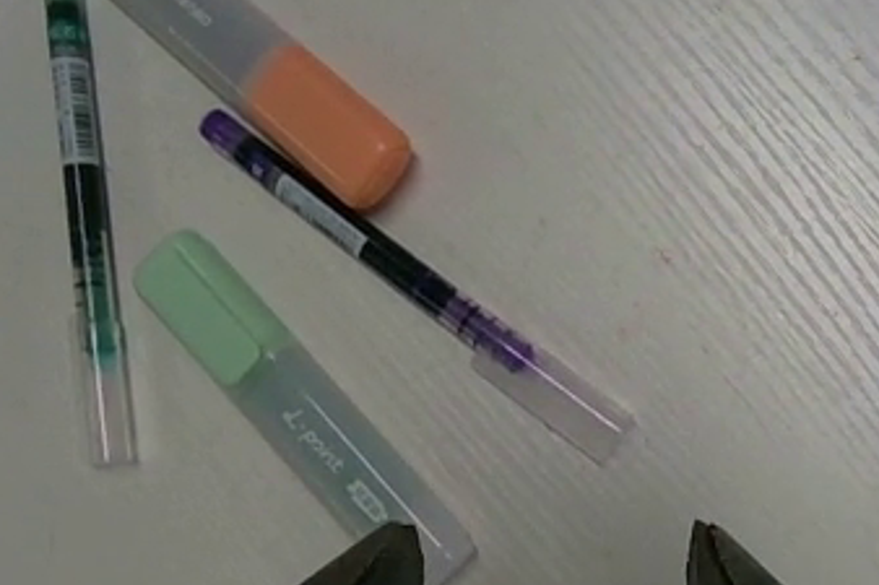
How far left or right should I steer the arm to line up with the green marker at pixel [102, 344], in cm? Answer in JSON. Positive means left.
=> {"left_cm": 13}
In the direction the gripper is pointing, how far off is the green marker, in cm? Answer in JSON.
=> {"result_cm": 11}
